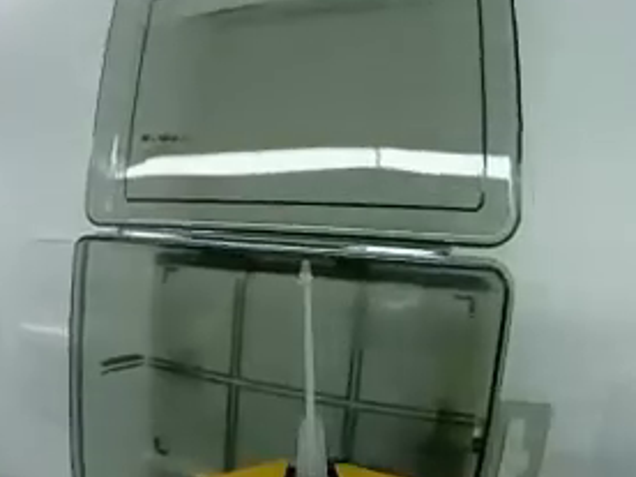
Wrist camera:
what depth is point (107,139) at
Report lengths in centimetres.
19

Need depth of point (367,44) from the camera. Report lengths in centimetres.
16

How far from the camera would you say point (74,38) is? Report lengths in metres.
0.26

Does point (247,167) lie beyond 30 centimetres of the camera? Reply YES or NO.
NO.

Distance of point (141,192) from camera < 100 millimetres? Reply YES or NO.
NO.

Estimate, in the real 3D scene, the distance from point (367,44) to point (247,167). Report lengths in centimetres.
6

